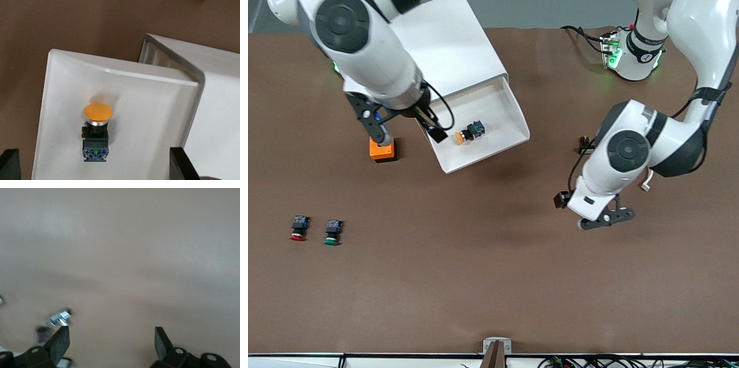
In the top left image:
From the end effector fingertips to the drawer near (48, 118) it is 8 inches.
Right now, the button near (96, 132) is 8 inches from the gripper tips.
